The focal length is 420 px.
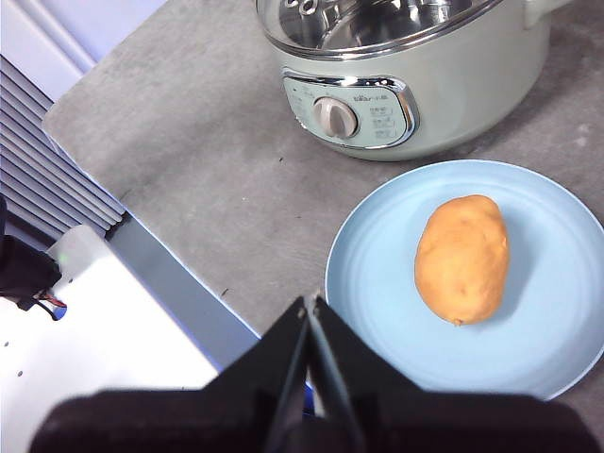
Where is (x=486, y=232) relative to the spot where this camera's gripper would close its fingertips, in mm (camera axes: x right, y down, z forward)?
(117, -21, 149)

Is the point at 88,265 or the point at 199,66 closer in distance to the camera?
the point at 88,265

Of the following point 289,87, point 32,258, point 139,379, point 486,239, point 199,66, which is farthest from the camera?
point 199,66

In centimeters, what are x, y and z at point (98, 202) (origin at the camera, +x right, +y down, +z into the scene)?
(-77.8, -8.4, 157.7)

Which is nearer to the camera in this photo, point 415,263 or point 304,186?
point 415,263

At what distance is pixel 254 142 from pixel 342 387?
44.4 cm

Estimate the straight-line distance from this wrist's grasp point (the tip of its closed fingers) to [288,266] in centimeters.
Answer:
26.2

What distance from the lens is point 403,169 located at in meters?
0.405

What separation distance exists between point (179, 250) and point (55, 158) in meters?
1.202

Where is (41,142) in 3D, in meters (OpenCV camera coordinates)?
(-0.847, -0.263, 1.349)

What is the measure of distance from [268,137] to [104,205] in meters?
1.315

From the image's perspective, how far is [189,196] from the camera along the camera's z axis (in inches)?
19.31

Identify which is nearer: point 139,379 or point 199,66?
point 139,379

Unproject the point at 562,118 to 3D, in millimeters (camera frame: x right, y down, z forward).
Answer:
(221, -93, 373)

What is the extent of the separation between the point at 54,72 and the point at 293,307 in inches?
58.17

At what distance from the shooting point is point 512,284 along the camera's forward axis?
1.029ft

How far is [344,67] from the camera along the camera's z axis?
31.3cm

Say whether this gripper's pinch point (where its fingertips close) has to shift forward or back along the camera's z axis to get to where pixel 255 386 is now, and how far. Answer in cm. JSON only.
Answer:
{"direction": "back", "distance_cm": 5.5}

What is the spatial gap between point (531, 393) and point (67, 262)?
0.486m

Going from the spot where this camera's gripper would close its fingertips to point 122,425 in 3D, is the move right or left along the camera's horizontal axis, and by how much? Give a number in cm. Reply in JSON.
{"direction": "left", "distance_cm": 2.3}

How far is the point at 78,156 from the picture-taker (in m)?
0.615

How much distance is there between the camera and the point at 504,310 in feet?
1.006

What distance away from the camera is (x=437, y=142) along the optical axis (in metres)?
0.361

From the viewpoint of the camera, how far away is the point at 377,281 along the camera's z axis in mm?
351

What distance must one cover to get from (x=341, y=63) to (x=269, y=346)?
0.864 ft

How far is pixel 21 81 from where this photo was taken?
124.2 cm

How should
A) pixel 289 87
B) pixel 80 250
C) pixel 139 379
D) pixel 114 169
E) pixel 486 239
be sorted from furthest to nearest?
pixel 114 169, pixel 80 250, pixel 139 379, pixel 289 87, pixel 486 239
